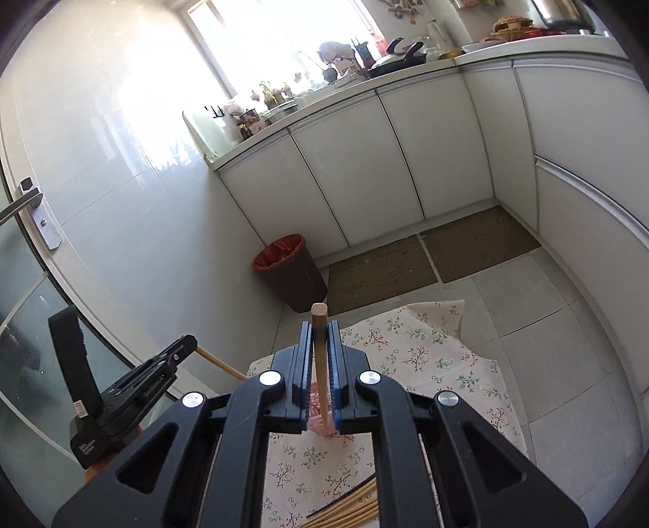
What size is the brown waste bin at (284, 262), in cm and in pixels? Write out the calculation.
Actual size ≈ 36.6 cm
Opposite edges: (270, 244), (323, 299)
Apparent size = √((323 - 270)² + (299 - 244)²) = 76 px
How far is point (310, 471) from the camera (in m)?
0.350
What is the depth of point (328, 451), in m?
0.375
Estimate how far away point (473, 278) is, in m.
0.826
